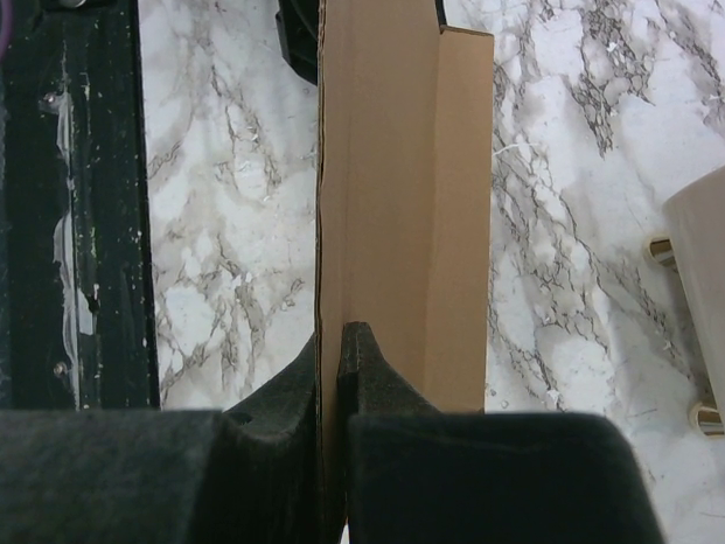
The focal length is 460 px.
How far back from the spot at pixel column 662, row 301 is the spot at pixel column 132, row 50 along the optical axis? 7.2 centimeters
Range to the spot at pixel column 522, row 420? 3.4 centimeters
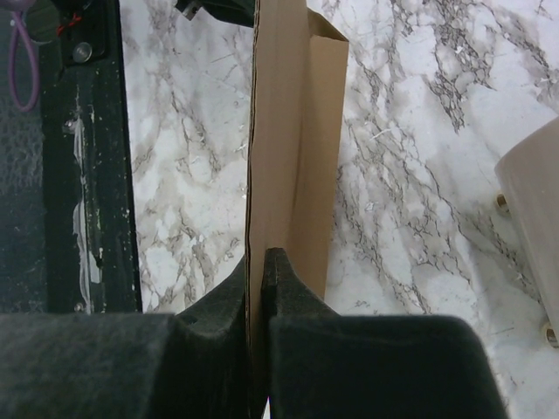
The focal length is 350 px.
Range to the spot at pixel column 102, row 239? 42.5 centimeters
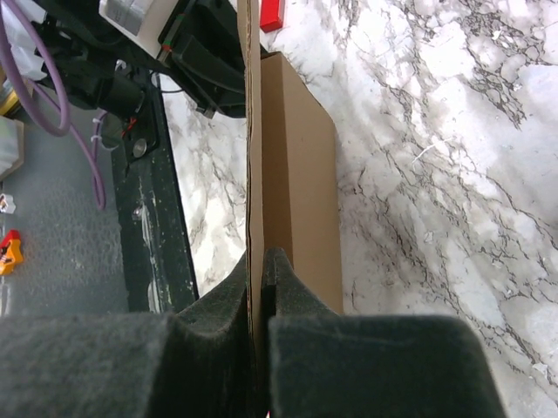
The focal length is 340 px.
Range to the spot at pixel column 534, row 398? 25.0 centimeters
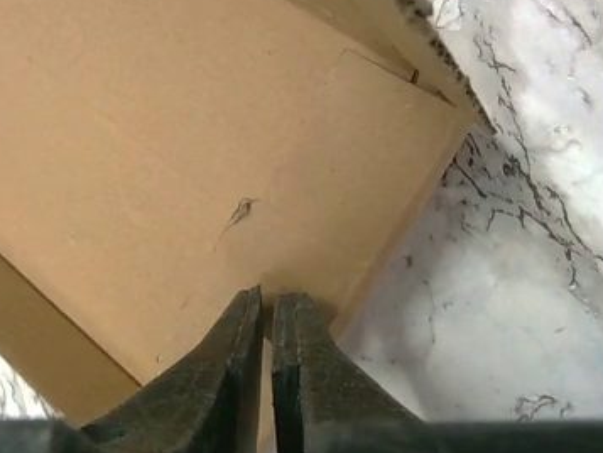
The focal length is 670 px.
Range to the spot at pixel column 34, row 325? 21.9 centimeters
